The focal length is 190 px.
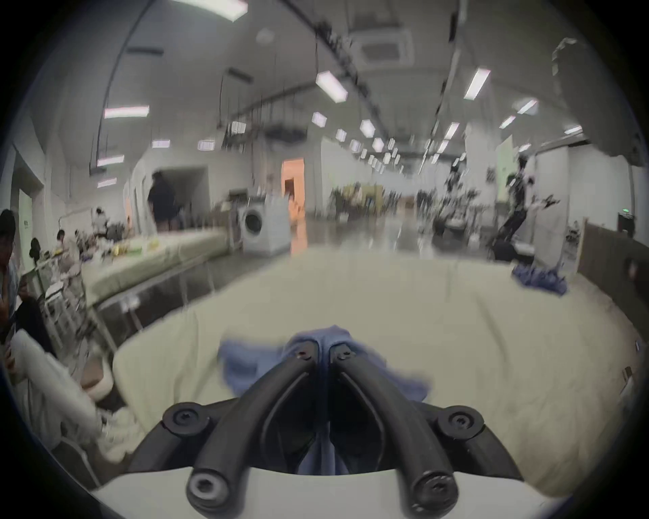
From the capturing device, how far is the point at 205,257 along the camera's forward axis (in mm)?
1235

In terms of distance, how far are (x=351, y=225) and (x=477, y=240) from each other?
3.597 meters

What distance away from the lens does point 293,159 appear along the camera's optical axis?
6.821 metres

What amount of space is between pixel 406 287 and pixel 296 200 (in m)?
7.162

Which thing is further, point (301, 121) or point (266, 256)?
point (301, 121)

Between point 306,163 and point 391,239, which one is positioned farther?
point 306,163

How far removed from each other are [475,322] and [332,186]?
23.548ft

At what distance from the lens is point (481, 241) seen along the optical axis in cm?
281.4

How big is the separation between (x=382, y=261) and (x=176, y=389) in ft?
3.120

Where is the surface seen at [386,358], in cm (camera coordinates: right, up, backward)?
(12.8, -20.3, -35.1)

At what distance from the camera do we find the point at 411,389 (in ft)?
0.765

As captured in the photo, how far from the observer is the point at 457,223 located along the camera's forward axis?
11.013 feet

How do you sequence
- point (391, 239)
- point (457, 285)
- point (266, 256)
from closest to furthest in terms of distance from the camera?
point (457, 285) → point (266, 256) → point (391, 239)

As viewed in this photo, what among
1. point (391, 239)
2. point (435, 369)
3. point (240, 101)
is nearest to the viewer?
point (435, 369)

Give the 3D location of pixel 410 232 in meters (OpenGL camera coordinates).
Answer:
(2.075, 0.677, -4.282)

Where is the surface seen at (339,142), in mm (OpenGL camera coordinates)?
(605, 4641, -6590)

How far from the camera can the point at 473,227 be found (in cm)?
333.7

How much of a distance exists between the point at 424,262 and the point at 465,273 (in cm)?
22.1

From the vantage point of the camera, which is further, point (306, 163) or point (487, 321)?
point (306, 163)

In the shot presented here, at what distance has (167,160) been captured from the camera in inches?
168.35

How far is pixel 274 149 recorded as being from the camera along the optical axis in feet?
22.482

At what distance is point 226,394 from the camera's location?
0.266 metres

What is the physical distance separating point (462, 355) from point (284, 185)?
783.2 centimetres
